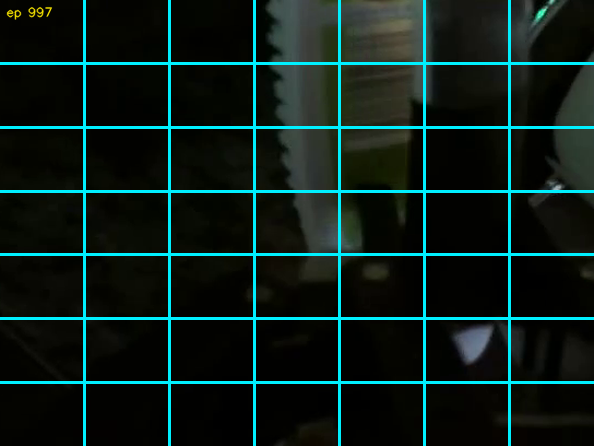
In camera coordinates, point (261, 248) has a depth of 25.9 centimetres.
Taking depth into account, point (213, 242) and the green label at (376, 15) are 11.5 centimetres apart.
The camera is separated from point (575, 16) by 24.5 centimetres.
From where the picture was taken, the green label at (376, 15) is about 15.5 centimetres away.
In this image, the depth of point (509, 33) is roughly 12.0 centimetres.
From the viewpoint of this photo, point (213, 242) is 25.1 centimetres away.
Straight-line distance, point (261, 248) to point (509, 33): 15.0 centimetres.
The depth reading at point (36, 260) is 23.5 centimetres.
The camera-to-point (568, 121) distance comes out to 25.4 centimetres.
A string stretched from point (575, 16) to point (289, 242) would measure 11.4 centimetres.
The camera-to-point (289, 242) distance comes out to 26.1 centimetres.
